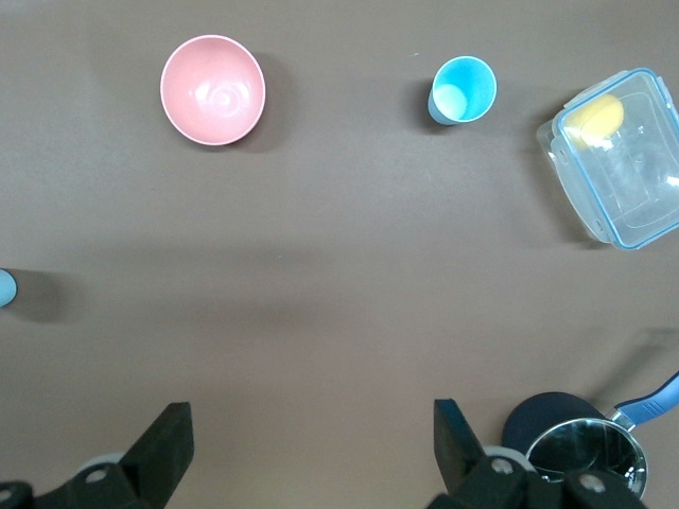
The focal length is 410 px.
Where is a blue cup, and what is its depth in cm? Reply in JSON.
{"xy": [463, 92], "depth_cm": 55.7}
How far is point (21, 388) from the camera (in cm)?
63.9
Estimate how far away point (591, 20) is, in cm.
54.7
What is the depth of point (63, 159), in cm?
58.6
